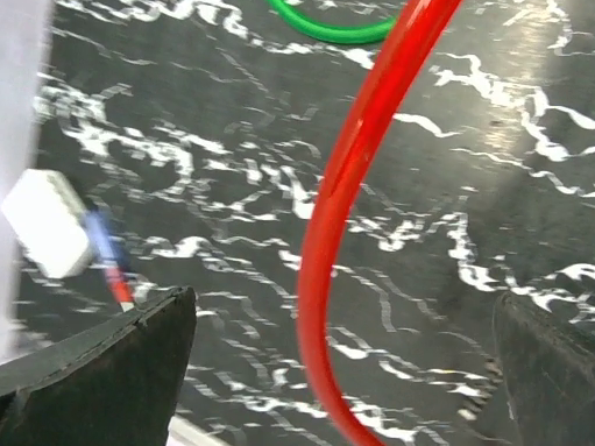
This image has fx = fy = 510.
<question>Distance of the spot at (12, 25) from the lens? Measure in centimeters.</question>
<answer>Maybe 54.1 centimeters.</answer>
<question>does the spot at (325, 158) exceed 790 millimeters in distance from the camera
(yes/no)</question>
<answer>No</answer>
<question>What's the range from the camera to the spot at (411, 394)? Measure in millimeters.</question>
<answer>It's about 404 millimeters away.</answer>
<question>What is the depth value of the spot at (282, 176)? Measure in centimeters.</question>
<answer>Estimated at 44.5 centimeters.</answer>
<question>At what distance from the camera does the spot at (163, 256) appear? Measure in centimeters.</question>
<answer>It's 51.6 centimeters away.</answer>
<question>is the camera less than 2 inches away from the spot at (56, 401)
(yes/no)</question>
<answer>No</answer>
